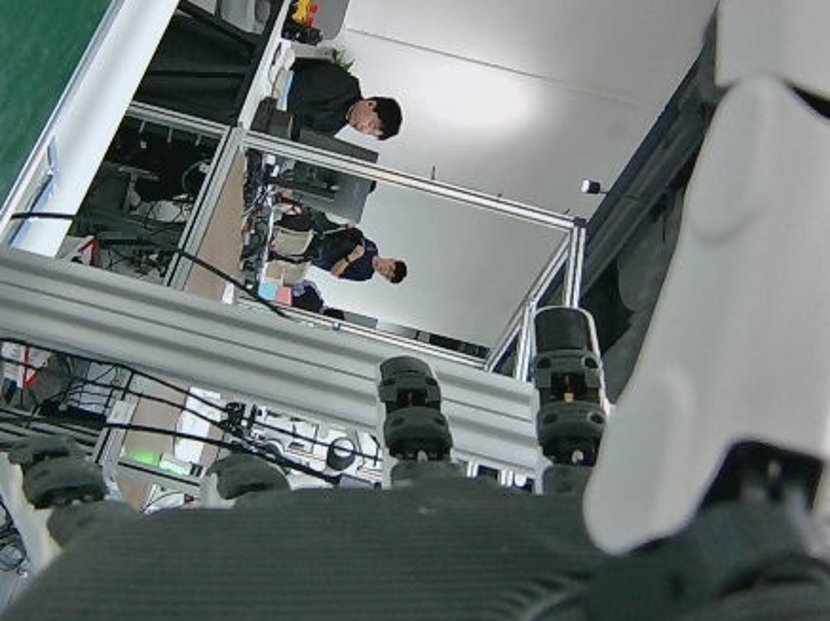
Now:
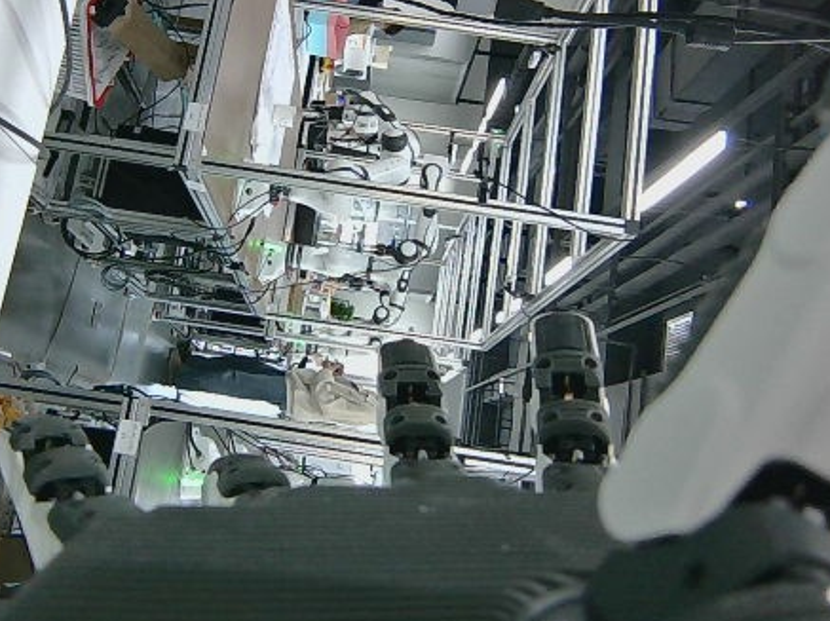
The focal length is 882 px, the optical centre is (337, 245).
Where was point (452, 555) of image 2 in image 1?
on the gripper
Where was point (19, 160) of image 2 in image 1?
out of view
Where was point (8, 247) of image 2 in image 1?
out of view
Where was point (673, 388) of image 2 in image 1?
on the gripper
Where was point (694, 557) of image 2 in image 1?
on the gripper
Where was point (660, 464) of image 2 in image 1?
on the gripper
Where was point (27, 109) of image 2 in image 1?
out of view
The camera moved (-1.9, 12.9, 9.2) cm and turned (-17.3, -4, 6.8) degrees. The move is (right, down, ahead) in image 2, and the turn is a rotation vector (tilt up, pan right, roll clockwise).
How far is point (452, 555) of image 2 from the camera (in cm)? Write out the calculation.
Match in image 1: it moves with the camera, so can't triangulate
Depth: about 10.5 cm
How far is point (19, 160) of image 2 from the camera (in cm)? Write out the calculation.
Match in image 1: out of view, so can't triangulate
Depth: about 117.8 cm
